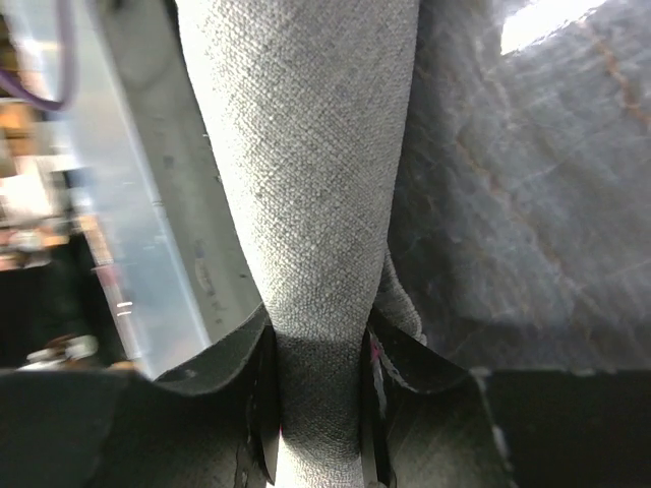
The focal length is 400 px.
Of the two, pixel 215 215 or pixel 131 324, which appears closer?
pixel 215 215

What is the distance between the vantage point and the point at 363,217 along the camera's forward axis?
0.10 m

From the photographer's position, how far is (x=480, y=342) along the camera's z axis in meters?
0.11

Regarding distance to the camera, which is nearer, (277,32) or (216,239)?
(277,32)

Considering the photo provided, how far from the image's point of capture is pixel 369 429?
94 mm

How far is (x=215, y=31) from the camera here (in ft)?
0.28

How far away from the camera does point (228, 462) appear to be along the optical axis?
0.206ft

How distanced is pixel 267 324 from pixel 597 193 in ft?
0.27

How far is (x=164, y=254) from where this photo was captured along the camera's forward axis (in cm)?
34.3

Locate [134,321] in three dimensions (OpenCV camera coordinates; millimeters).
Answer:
(-271, 110, 567)

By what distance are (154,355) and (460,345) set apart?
49.9 centimetres

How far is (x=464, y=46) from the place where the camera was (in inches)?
3.64

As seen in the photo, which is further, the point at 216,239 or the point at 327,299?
the point at 216,239

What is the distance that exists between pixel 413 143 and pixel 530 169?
0.03 m

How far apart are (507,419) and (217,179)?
0.21 meters

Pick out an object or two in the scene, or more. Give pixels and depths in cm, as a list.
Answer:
- napkin [305,153]: 8.8 cm

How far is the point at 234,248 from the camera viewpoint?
229mm

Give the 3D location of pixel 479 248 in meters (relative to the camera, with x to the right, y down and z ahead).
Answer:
(0.041, 0.001, 0.105)
